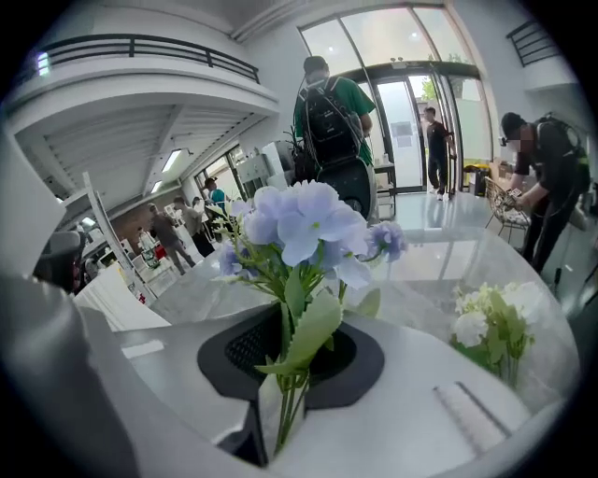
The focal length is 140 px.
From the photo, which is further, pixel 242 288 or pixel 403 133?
pixel 403 133

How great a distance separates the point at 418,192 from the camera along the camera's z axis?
2.371 metres

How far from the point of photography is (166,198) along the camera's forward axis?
14.077 feet

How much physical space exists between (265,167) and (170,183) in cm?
452.8

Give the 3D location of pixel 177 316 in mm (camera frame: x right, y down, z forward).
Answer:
(-363, 252, 315)

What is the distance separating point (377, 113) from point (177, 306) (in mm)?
3624

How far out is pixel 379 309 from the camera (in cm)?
21.2

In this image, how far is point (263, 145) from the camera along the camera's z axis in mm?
3063

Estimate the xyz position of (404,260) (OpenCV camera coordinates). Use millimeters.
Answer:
(256, 61, 285)

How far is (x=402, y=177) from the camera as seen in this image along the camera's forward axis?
243.1cm

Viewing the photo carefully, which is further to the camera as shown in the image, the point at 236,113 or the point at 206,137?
the point at 206,137

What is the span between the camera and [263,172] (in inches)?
116.13

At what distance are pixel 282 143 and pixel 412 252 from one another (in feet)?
10.420

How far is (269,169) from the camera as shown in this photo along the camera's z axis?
2955 millimetres

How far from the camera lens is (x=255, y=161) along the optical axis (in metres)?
2.890

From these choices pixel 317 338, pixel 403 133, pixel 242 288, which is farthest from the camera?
pixel 403 133

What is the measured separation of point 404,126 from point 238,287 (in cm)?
351.0
